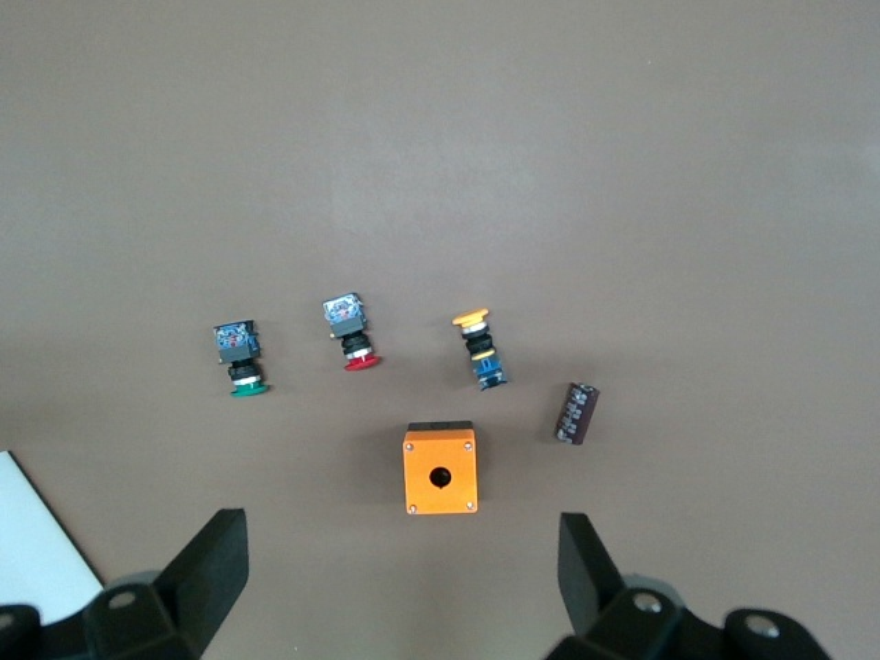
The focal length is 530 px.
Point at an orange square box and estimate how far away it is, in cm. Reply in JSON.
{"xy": [437, 447], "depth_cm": 53.2}
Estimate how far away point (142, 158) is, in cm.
55.6
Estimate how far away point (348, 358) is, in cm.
55.5
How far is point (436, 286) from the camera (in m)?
0.57
